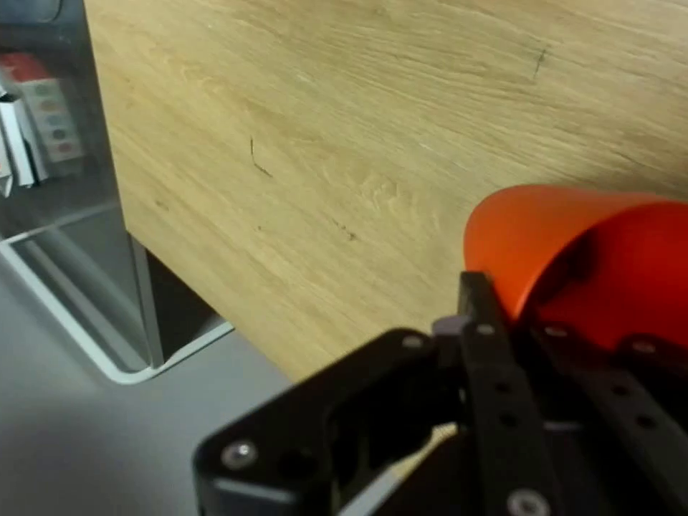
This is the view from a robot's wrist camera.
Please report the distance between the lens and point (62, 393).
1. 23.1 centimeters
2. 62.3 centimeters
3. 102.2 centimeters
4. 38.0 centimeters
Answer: 3.
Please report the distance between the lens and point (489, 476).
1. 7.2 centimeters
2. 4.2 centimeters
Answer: 1.
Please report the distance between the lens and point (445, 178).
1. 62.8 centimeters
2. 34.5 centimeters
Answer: 2.
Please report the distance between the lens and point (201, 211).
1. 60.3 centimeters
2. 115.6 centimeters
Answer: 1.
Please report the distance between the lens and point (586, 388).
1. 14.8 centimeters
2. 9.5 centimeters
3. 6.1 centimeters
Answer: 2.
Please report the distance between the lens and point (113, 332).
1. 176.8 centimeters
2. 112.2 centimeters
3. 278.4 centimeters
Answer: 2.
